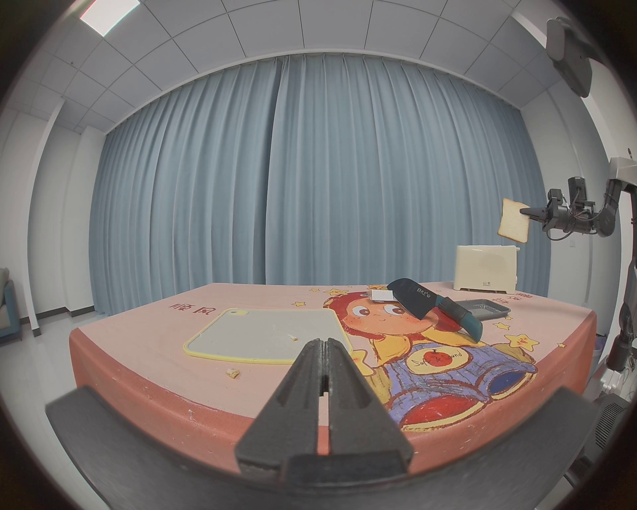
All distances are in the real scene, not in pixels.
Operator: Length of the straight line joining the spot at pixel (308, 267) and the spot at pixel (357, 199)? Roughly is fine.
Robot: 23 in
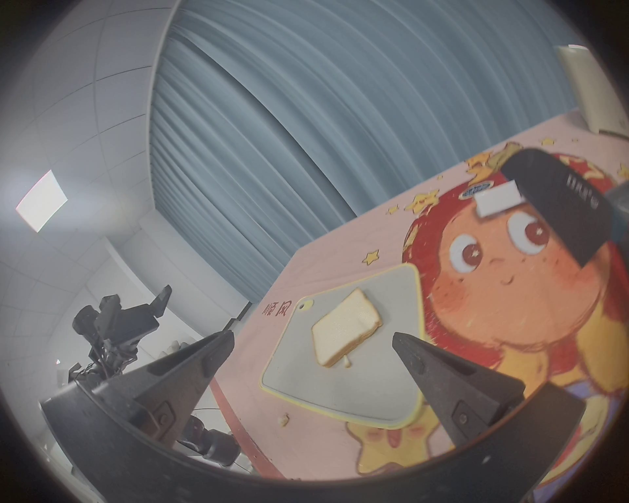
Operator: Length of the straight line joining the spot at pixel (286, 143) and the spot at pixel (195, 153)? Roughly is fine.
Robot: 41 in
